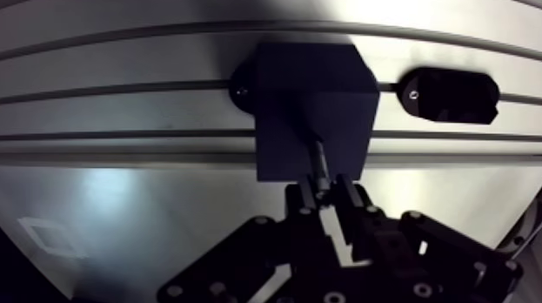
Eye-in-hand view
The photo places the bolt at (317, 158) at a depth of 0.192 meters.
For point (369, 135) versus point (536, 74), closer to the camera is point (369, 135).
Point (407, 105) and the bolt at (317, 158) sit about 0.120 meters from each other.
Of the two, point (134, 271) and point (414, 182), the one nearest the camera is point (414, 182).
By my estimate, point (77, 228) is 0.388 meters from the camera.
